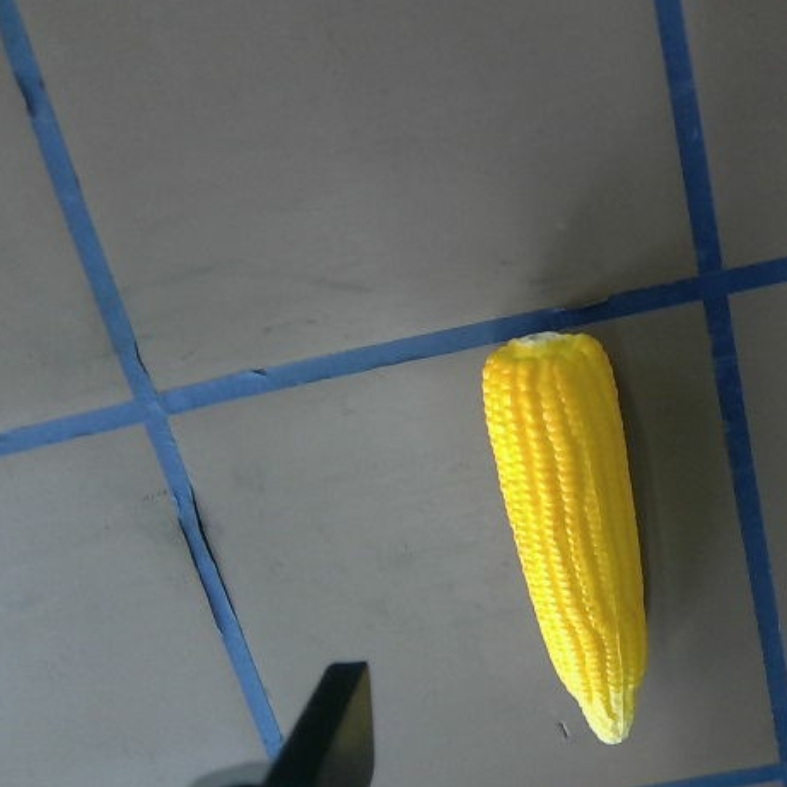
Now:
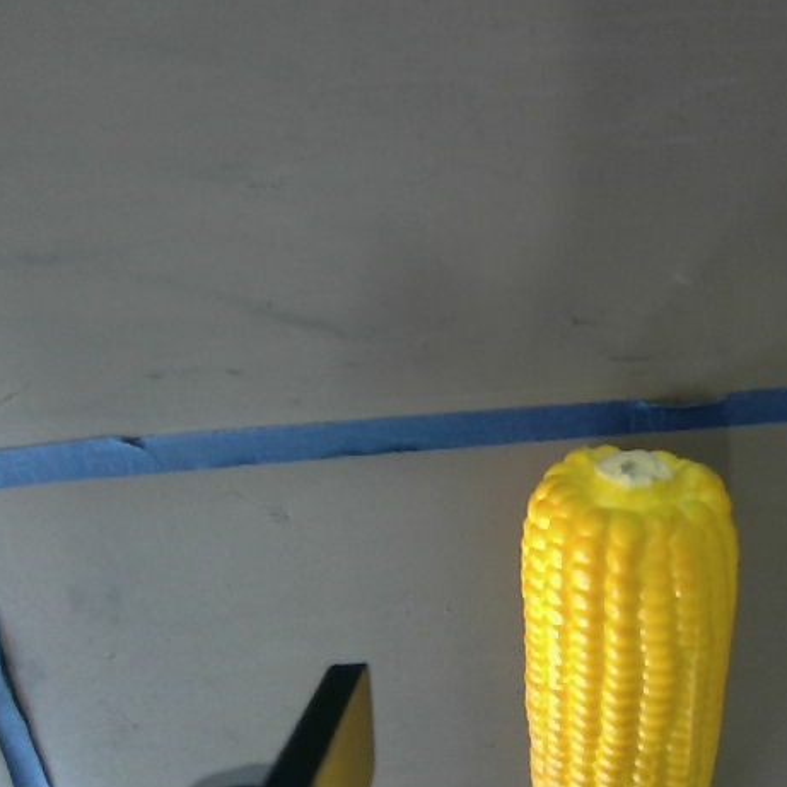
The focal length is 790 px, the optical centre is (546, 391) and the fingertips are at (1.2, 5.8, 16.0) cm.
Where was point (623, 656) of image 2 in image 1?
[539, 445]
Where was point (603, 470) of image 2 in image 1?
[519, 341]
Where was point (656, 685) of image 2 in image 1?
[563, 463]
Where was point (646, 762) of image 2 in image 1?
[571, 519]
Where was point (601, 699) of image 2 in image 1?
[534, 477]
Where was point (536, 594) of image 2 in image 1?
[490, 421]
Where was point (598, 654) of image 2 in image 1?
[526, 446]
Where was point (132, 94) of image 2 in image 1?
[236, 172]
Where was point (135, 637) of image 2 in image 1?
[273, 502]
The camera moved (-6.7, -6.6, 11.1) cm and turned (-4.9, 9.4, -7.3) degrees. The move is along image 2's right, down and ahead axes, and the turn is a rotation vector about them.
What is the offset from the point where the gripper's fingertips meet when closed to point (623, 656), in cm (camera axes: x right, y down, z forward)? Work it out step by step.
Match in image 1: (539, 445)
Lens distortion: small
Without the rotation = (539, 445) rotated by (4.9, -9.4, 7.3) degrees = (406, 368)
Disparity in y = 368 - 656 = -288 px
Pixels from centre = 368 - 391 = -23 px
Depth = (focal length · move down - pixels from centre · move ahead) / disparity = (790 · (-6.6) - (-23) · 11.1) / (-288) = (-5214 - (-255.3)) / (-288) = -4958.7 / (-288) = 17.2 cm
Right of the camera = (x - centre x) · depth / focal length = (623 - 546) · 17.2 / 790 = 1.7 cm
Down from the camera = (y - centre y) · depth / focal length = (656 - 391) · 17.2 / 790 = 5.8 cm
From the fingertips = (right, down, depth) - fingertips = (1.7, 5.8, 17.2) - (1.2, 5.8, 16.0) = (0.5, 0.0, 1.2) cm
Between the fingers? maybe
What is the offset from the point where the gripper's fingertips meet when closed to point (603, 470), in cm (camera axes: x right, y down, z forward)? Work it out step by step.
Match in image 1: (519, 341)
Lens distortion: small
Without the rotation = (519, 341) rotated by (4.9, -9.4, 7.3) degrees = (398, 260)
Disparity in y = 260 - 470 = -210 px
Pixels from centre = 260 - 391 = -131 px
Depth = (focal length · move down - pixels from centre · move ahead) / disparity = (790 · (-6.6) - (-131) · 11.1) / (-210) = (-5214 - (-1454.1)) / (-210) = -3759.9 / (-210) = 17.9 cm
Right of the camera = (x - centre x) · depth / focal length = (603 - 546) · 17.9 / 790 = 1.3 cm
Down from the camera = (y - centre y) · depth / focal length = (470 - 391) · 17.9 / 790 = 1.8 cm
From the fingertips = (right, down, depth) - fingertips = (1.3, 1.8, 17.9) - (1.2, 5.8, 16.0) = (0.1, -4.0, 1.9) cm
Between the fingers? no
